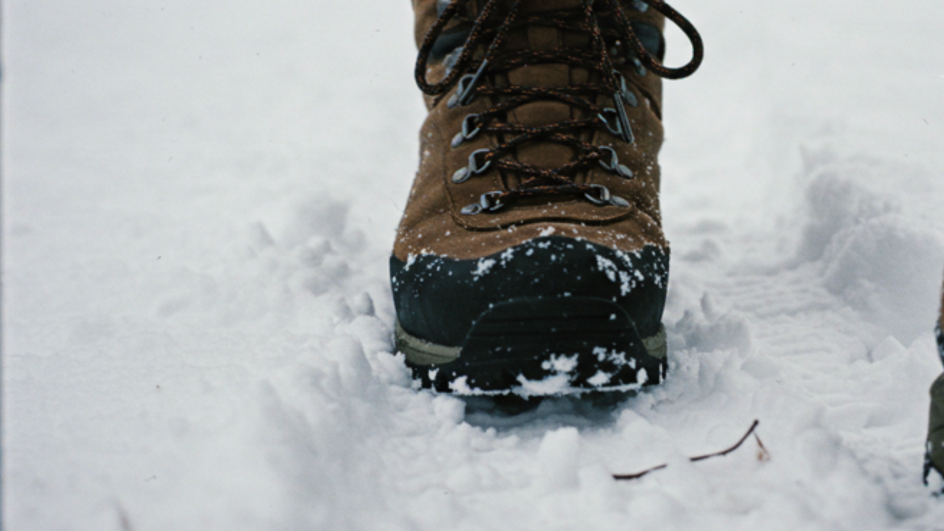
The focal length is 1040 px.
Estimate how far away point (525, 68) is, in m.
0.482
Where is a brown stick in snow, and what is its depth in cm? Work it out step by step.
Position in the image: (708, 455)
Edges: (610, 475), (761, 439)
Apparent span = √((761 − 610)² + (475 − 439)²) = 155 px
Real span ≈ 5.7 cm
Distance = focal length × real span ÷ apparent span = 1040 × 5.7 ÷ 155 = 38.2 cm
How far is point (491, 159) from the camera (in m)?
0.466
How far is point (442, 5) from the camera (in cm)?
49.9
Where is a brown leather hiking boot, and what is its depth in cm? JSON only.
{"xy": [537, 133], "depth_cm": 46.7}
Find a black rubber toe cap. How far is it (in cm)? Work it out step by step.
Position in the image: (525, 275)
Edges: (396, 295), (665, 272)
Apparent span = √((665 − 396)² + (295 − 272)²) = 270 px
Real span ≈ 10.7 cm
Distance = focal length × real span ÷ apparent span = 1040 × 10.7 ÷ 270 = 41.2 cm
